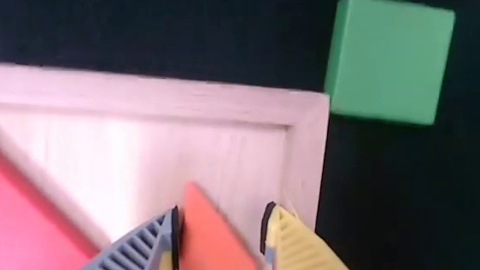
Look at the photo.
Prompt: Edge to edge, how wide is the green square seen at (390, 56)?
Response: That'd be about 36 mm.

